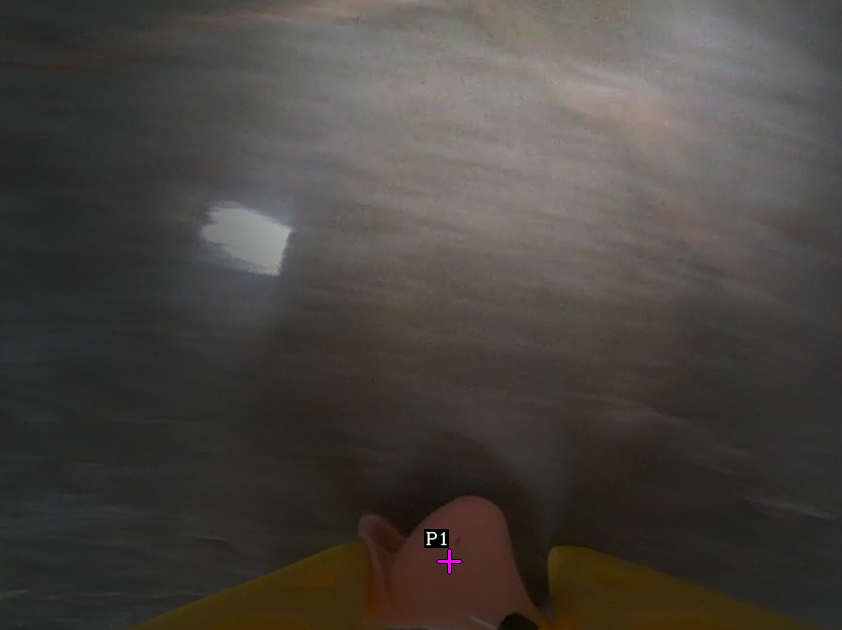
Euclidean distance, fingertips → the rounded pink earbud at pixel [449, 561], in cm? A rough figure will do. ~2 centimetres
